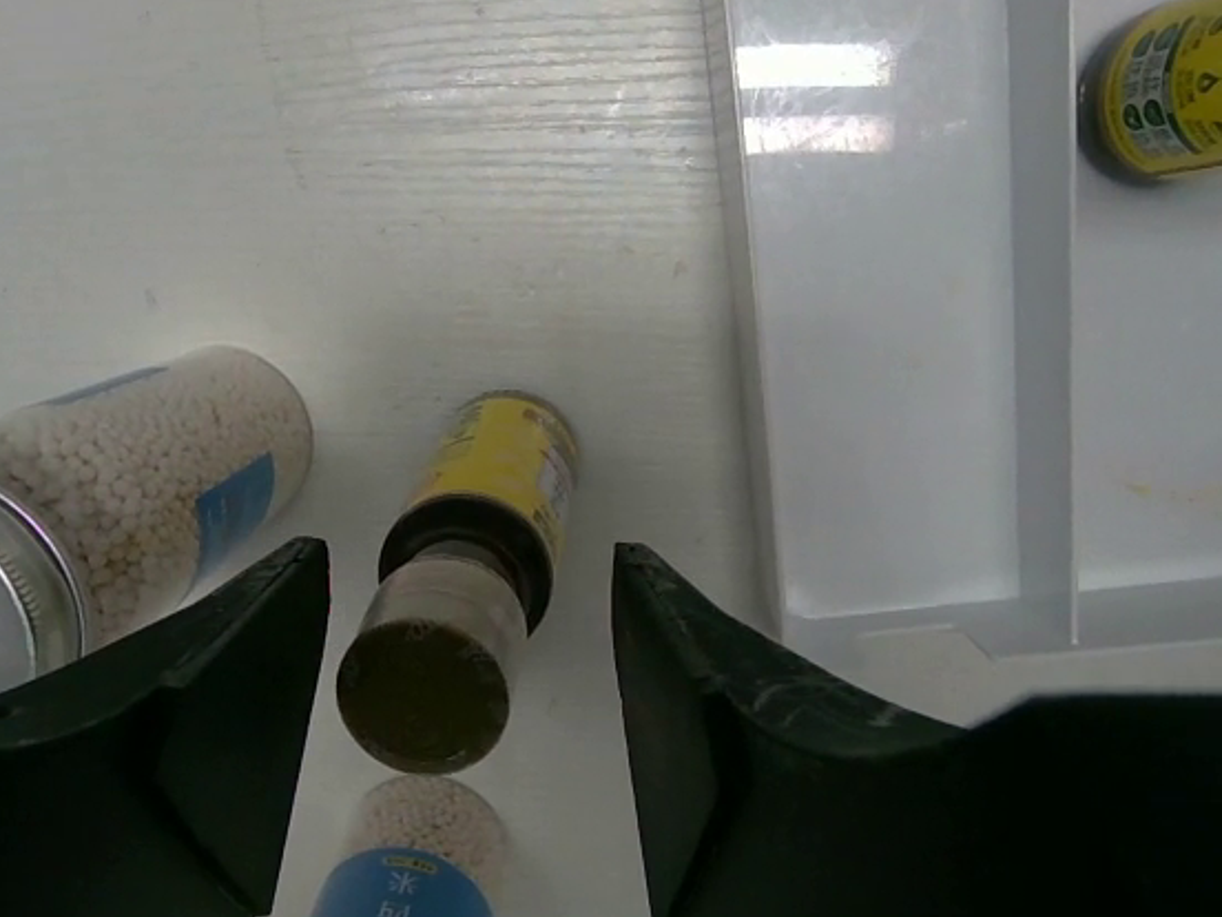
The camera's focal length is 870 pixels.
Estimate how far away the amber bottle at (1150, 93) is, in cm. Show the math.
True span ≈ 4.1 cm
Opposite edges: (1150, 12), (1150, 182)
Span in pixels = 182 - 12 = 170 px
Distance from the camera = focal length · true span / span in pixels = 870 · 4.1 / 170 = 21.0 cm
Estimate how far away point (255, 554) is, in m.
0.300
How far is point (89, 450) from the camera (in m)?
0.179
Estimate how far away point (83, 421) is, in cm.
18.7
